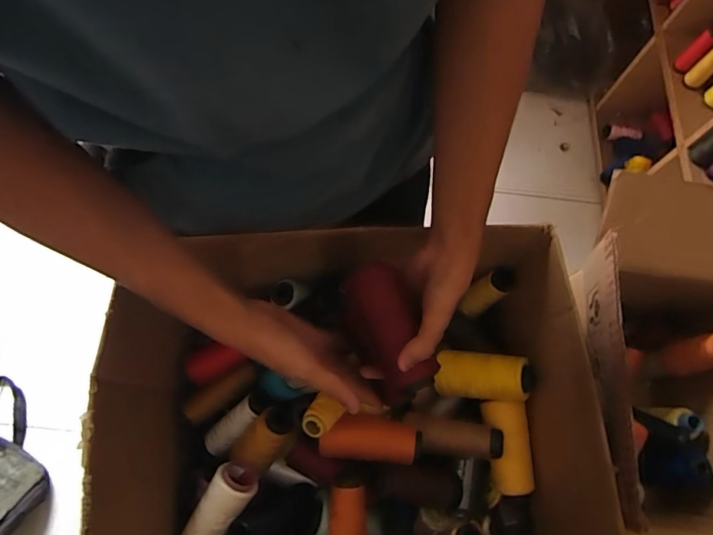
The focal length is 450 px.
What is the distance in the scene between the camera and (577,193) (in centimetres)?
140.5

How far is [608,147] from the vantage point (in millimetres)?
1389

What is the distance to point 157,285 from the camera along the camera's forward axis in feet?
1.069

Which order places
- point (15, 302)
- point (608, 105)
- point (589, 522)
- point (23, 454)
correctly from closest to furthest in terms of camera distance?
point (589, 522)
point (23, 454)
point (15, 302)
point (608, 105)

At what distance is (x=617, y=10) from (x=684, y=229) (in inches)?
44.42

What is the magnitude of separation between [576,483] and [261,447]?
0.325m

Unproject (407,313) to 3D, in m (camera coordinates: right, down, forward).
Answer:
(0.045, 0.041, 0.398)

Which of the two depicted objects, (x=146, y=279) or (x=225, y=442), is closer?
(x=146, y=279)

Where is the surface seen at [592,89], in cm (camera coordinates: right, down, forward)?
(74.4, -56.0, 143.0)

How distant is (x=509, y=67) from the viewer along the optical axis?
0.320 meters

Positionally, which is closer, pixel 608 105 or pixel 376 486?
pixel 376 486

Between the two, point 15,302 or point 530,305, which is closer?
point 530,305

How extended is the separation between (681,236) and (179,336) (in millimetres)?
637

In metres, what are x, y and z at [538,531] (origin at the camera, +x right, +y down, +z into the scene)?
(0.202, 0.294, 0.498)

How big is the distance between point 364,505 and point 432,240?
0.938ft

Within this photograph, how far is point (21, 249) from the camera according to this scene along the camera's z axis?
1.327m

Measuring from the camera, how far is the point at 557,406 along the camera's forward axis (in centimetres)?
46.9

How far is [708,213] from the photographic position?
54.0 centimetres

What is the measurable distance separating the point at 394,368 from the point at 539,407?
215 mm

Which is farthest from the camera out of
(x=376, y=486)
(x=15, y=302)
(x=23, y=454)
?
(x=15, y=302)

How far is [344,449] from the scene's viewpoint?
0.484m

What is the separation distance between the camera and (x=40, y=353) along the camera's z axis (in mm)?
1221

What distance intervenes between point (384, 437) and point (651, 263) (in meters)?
0.404
